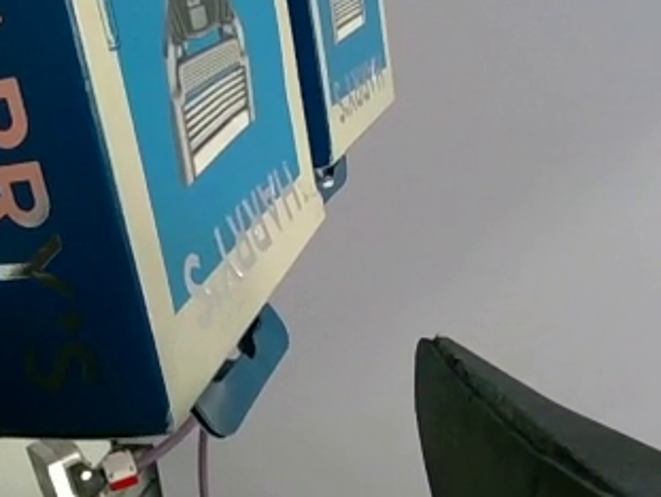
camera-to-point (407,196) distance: 77 centimetres.
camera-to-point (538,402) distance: 11 centimetres.
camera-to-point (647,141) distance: 71 centimetres.
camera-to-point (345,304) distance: 82 centimetres.
